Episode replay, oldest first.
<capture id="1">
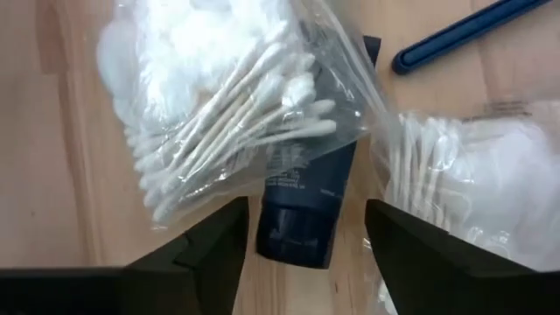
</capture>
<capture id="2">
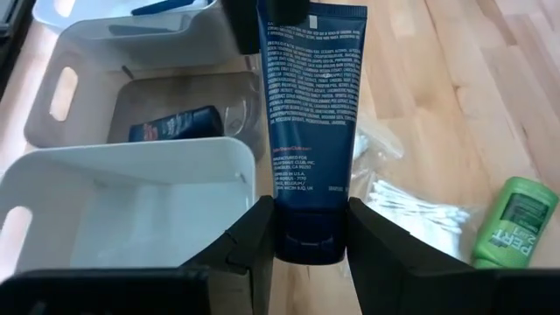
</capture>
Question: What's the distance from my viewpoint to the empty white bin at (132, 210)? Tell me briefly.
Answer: About 27.9 centimeters from the camera.

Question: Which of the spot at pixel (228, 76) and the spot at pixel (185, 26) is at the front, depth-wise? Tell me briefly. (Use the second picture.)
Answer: The spot at pixel (185, 26), by the look of it.

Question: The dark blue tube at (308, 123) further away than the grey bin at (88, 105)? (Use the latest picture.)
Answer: Nope.

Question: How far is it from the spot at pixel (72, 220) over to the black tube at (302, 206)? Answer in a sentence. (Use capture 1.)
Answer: It comes to 9.7 centimeters.

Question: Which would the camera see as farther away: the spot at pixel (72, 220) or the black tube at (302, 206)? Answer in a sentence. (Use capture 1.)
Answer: The spot at pixel (72, 220) is more distant.

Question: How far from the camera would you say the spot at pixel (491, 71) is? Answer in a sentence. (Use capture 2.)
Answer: The spot at pixel (491, 71) sits about 31.1 centimeters away.

